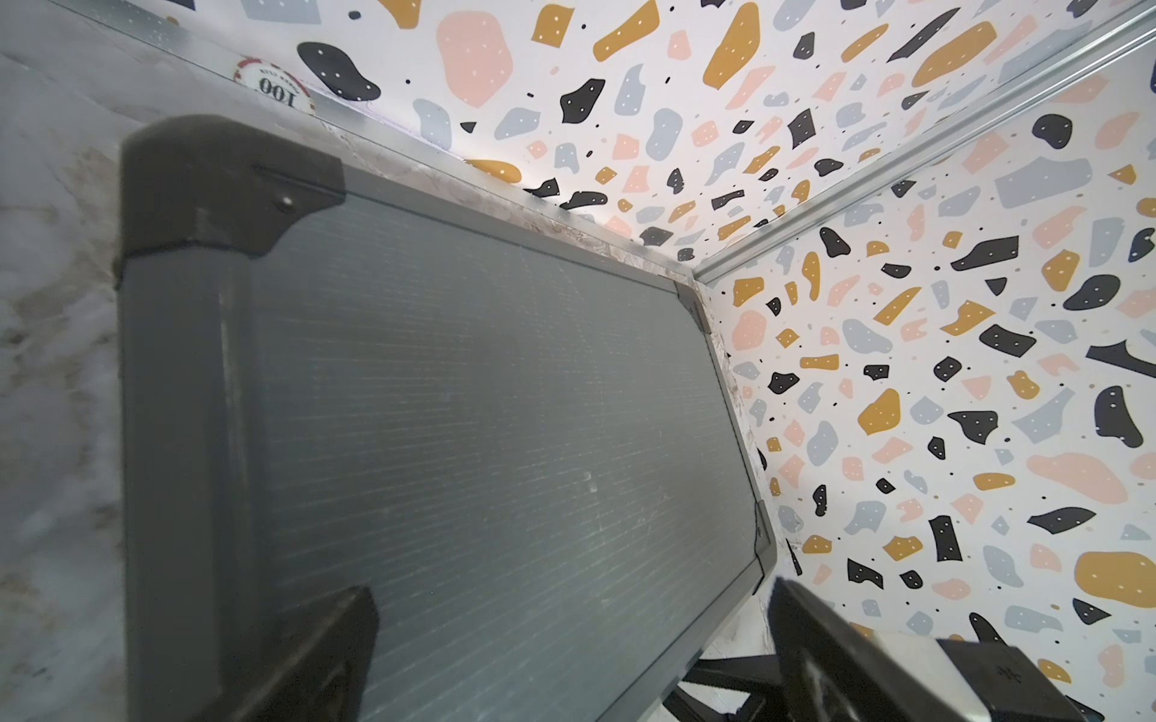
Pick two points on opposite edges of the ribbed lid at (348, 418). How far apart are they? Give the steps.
Physical size ≈ 29.4 cm
Edges: (121, 418), (733, 418)
Size in the image = 733 - 121 = 612 px
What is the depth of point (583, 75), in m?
0.312
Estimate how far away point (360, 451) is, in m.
0.107
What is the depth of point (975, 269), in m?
0.487
